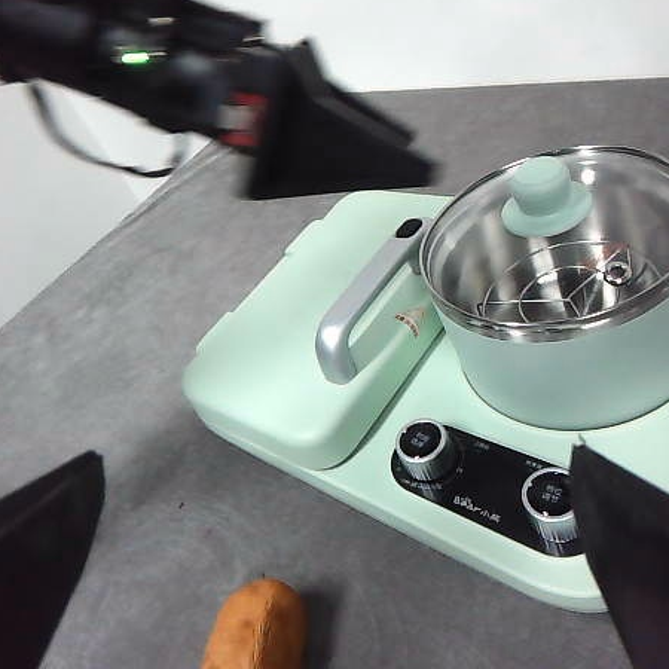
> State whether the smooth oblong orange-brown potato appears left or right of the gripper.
left
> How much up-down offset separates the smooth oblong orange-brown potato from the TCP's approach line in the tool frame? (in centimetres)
24.1 centimetres down
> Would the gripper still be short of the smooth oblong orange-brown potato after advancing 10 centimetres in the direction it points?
yep
